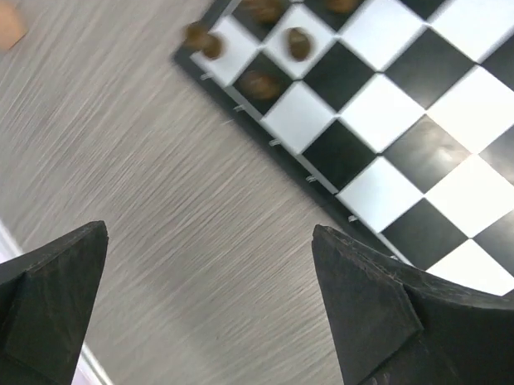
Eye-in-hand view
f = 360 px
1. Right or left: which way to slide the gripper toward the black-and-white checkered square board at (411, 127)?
Right for the black-and-white checkered square board.
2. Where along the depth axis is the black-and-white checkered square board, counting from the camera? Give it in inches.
Close to 7.6 inches.
